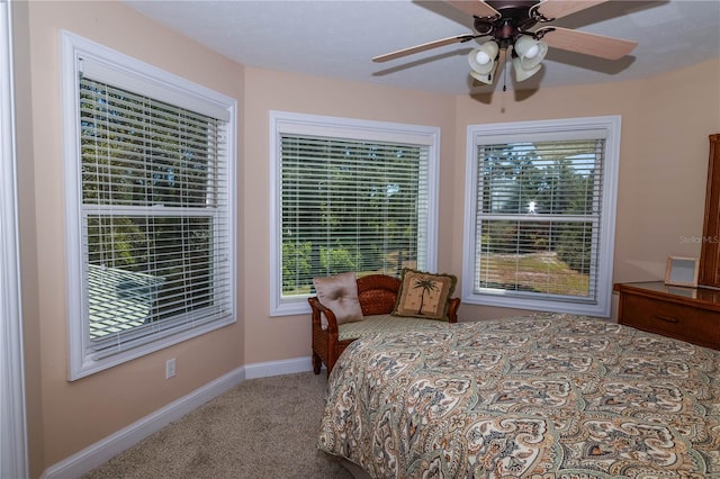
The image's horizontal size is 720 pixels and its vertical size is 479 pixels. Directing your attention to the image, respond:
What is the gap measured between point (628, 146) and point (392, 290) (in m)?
2.43

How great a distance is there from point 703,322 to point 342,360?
2.27m

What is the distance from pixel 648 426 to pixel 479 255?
116 inches

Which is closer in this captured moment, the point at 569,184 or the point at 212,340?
the point at 212,340

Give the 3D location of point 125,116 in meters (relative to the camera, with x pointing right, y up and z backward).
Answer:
(-1.37, 0.72, -2.33)

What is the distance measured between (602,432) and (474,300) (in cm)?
292

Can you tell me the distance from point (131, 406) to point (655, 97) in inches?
178

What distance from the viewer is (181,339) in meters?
2.75

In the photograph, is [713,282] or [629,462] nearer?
[629,462]

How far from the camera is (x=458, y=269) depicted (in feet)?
13.5

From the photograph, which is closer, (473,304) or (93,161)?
(93,161)

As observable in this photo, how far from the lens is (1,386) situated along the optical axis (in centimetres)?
155

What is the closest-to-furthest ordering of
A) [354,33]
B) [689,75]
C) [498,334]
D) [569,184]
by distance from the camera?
[498,334], [354,33], [689,75], [569,184]

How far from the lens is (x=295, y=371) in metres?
3.58

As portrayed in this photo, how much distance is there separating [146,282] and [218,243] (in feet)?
2.26

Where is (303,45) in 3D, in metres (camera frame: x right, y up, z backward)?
(-0.40, 1.37, -2.81)

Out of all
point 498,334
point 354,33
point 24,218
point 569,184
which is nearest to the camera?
point 24,218

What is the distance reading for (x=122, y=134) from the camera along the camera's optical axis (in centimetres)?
232

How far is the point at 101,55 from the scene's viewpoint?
7.04 ft

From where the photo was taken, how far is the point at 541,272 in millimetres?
3855

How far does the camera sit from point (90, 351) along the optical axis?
7.07ft

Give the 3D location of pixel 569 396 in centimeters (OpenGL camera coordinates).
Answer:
(74, -55, -140)

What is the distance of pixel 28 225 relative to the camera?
181 centimetres
